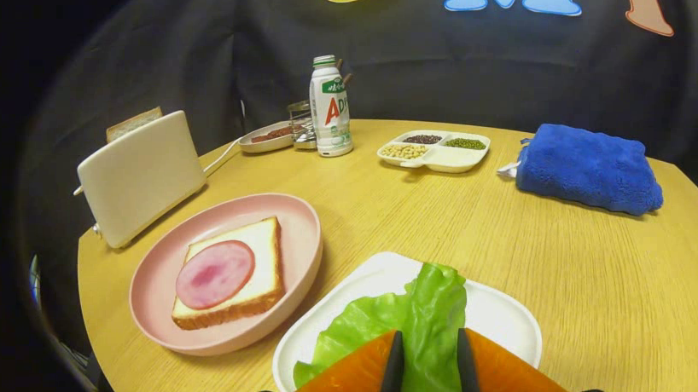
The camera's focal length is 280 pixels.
how far is it point (395,329) to the white tray @ (514,319)
Use millimeters. Reply in plain English. -> The estimated distance from the white tray @ (514,319) to point (395,329) is 75 mm.
Depth to the white bottle @ (330,107), please. Use millimeters. Reply in plain English. -> The white bottle @ (330,107) lies at roughly 444 mm from the camera.
Give me the range from the camera to the folded blue towel @ (589,168). Use millimeters. Reply in plain English. -> The distance between the lens and the folded blue towel @ (589,168) is 211 mm.
